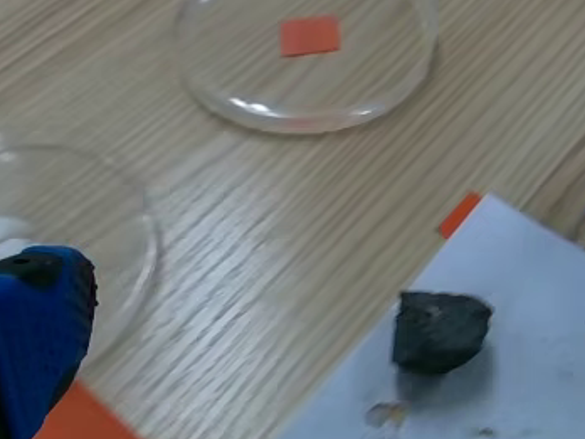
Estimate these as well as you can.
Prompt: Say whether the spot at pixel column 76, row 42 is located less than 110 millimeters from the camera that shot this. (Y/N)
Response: N

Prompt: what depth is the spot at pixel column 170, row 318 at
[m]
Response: around 0.176 meters

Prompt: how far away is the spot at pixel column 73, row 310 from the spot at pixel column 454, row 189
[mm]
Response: around 130 millimeters

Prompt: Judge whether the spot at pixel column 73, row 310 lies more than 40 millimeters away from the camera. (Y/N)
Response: Y

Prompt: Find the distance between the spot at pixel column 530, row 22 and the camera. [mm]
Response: around 244 millimeters

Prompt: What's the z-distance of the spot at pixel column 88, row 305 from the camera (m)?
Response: around 0.107 meters

